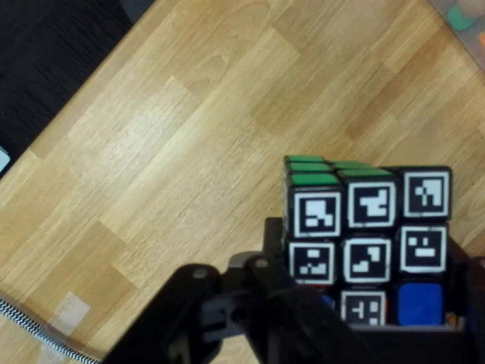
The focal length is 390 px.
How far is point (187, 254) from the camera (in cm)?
26.7
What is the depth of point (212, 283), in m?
0.111
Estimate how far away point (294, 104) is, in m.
0.254
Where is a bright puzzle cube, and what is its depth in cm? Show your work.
Location: (367, 212)
Edge pixels: (283, 238), (446, 245)
Size in the image = √((446 − 283)² + (245 − 238)²) = 163 px
Real size ≈ 5.6 cm
Distance from the camera = focal length × real size / size in the image = 390 × 5.6 / 163 = 13.4 cm
